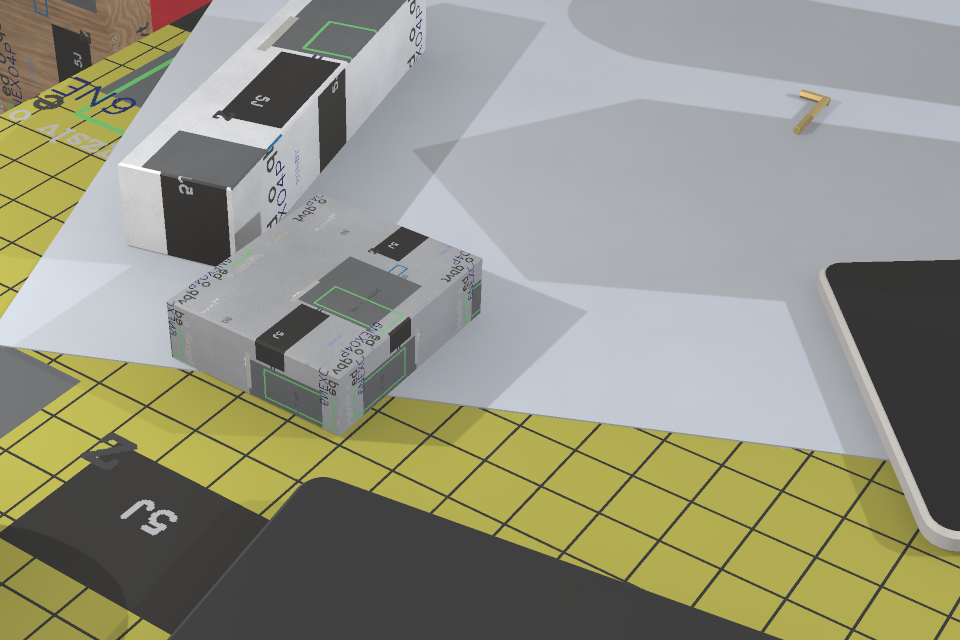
Q: From where this photo was taken, how far away is the box at pixel (326, 311)? (in cm) No need to be exact. Return JSON.
A: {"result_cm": 56}
Q: The surface at (464, 621) — depth? (in cm) No need to be exact. Return JSON.
A: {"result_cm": 47}
Q: Which sits in front relative to the camera, the hex key at pixel (814, 110) or the surface at (323, 387)? Return JSON.
A: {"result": "surface at (323, 387)"}
Q: Is distance camera to the surface at (389, 623) smaller than 30 cm? Return JSON.
A: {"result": false}
